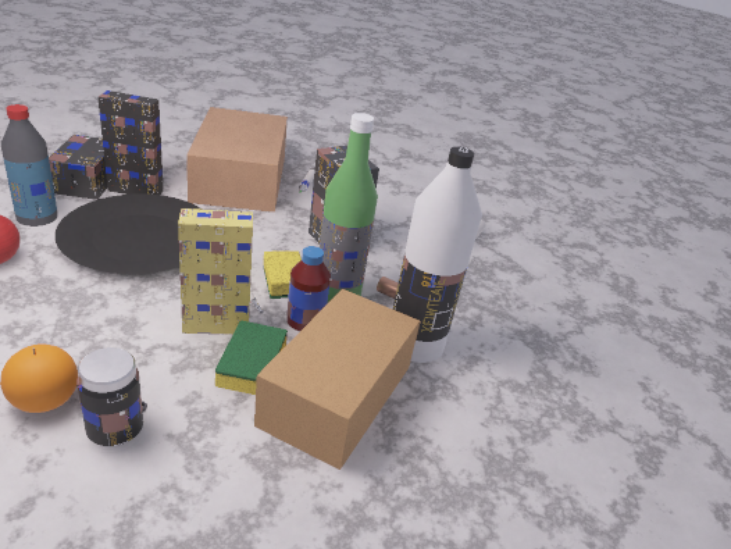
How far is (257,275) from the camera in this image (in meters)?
1.02

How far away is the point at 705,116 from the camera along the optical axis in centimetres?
216.1

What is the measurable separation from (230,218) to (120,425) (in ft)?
0.93

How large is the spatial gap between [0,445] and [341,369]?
1.269ft

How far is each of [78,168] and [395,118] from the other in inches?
34.38

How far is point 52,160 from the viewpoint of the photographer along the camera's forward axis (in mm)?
1103

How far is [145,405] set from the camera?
29.83 inches

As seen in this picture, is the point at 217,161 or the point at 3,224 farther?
the point at 217,161

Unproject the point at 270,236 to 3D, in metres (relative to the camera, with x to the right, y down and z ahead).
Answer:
(-0.172, -0.068, 1.122)

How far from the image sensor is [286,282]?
964 millimetres

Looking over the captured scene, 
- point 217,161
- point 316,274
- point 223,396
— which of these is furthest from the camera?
point 217,161

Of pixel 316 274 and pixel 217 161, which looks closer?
pixel 316 274

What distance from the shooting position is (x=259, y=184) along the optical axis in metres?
1.16

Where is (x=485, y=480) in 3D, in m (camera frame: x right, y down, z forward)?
(0.145, 0.248, 0.744)

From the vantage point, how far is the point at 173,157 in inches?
52.13

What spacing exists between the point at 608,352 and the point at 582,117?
3.894 ft

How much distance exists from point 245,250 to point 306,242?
1.030 feet

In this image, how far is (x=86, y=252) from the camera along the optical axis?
0.99 m

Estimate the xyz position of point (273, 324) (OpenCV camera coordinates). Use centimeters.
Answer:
(-13.8, 7.5, 92.5)

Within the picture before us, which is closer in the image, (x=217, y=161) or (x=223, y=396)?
(x=223, y=396)

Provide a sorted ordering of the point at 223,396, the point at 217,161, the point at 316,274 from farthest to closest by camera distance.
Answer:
the point at 217,161, the point at 316,274, the point at 223,396

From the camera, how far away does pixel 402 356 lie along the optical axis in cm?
81.4

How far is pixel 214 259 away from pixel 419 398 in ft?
1.08
